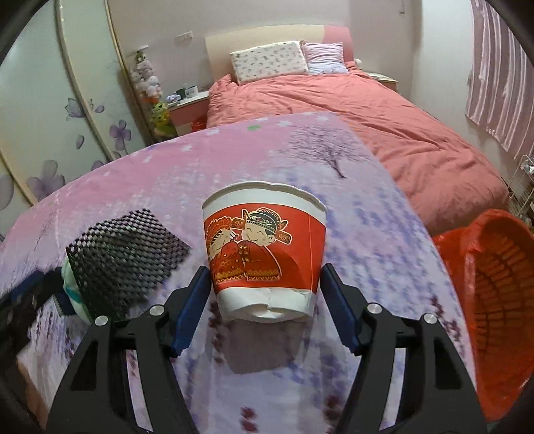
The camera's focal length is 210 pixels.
Could you tell me the width of the orange-and-white crushed paper cup? (Unit: cm)
Answer: 6.5
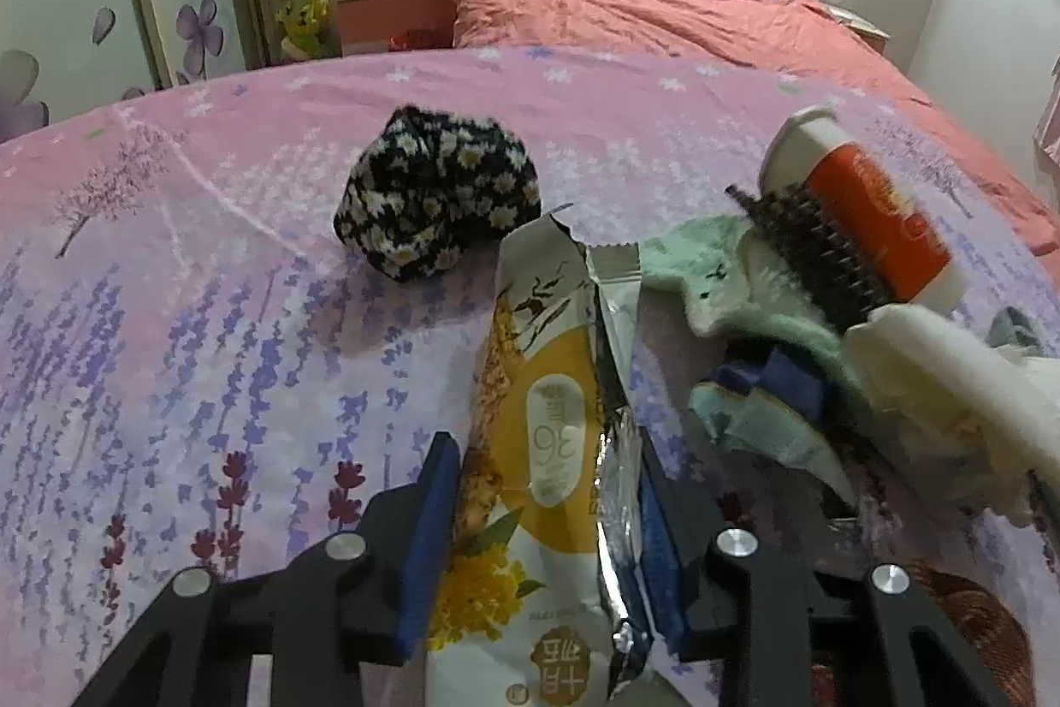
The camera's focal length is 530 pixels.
Could you tell me the width of the black floral cloth? (Unit: cm)
Answer: 7.2
